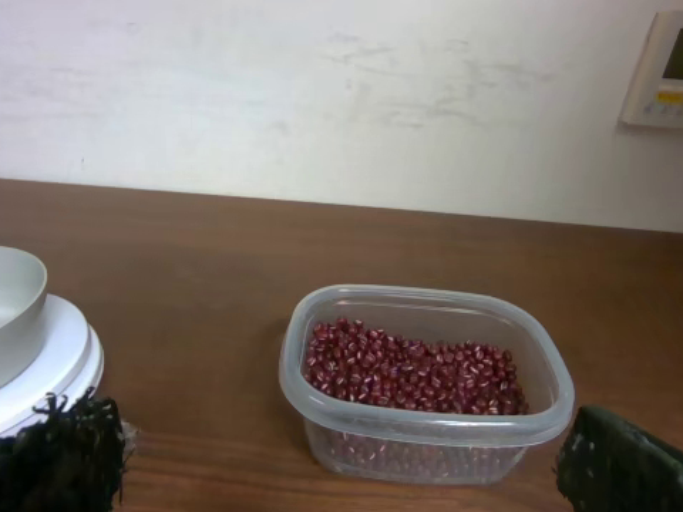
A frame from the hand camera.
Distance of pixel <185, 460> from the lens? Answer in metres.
Approx. 0.276 m
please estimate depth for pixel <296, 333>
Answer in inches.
Approx. 10.6 in
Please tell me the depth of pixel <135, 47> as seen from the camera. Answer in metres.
Approx. 0.543 m
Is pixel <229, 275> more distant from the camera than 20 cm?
Yes
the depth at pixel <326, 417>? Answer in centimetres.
Approx. 22.6 cm
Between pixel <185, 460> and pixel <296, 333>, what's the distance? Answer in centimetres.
Approx. 10.2 cm
